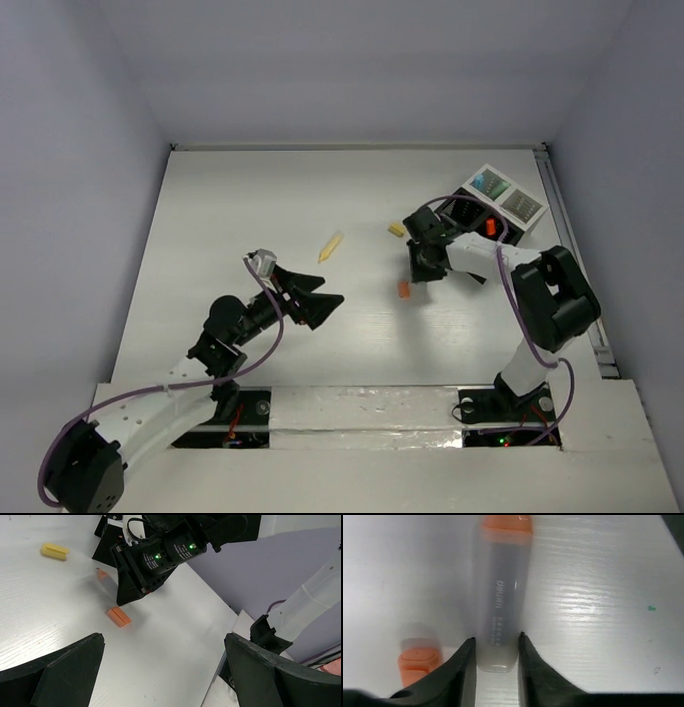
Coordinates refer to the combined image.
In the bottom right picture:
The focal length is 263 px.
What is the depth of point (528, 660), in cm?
10.4
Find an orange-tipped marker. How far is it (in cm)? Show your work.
Location: (500, 579)
Edge pixels: (472, 563), (528, 569)
Span in pixels = √((528 - 472)² + (569 - 563)²) = 56 px
True span ≈ 2.8 cm
Distance from the camera = focal length × true span / span in pixels = 263 × 2.8 / 56 = 13.2 cm
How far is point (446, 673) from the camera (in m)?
0.092
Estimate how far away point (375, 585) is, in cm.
13.5
